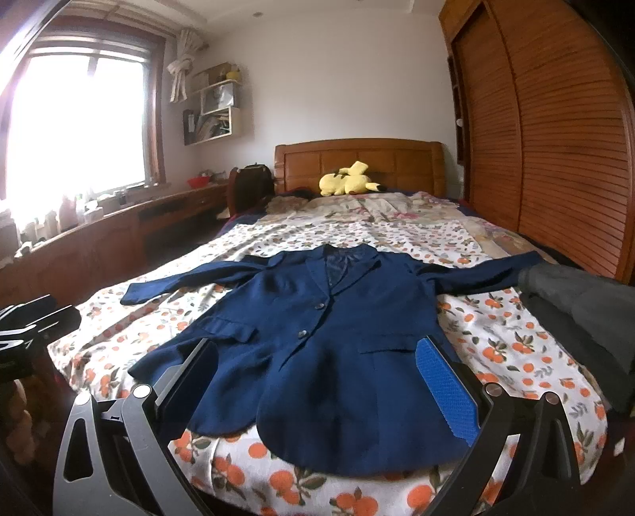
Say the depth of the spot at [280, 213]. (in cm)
The spot at [280, 213] sits about 161.6 cm away.
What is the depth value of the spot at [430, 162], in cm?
That's 178.0 cm.
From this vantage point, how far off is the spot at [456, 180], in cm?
The spot at [456, 180] sits about 185.0 cm away.
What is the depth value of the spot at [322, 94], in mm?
That's 1791 mm.
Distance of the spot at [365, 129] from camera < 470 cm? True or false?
true
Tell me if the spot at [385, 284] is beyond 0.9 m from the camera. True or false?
false
